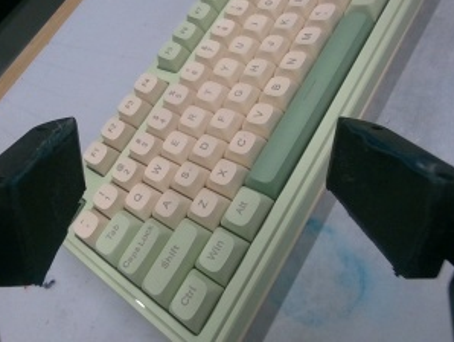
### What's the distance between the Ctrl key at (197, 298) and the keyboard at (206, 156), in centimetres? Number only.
7

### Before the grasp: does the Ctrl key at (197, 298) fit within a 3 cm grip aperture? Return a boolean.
True

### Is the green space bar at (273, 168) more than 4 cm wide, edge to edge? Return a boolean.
False

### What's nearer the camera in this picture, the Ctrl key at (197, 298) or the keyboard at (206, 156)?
Ctrl key

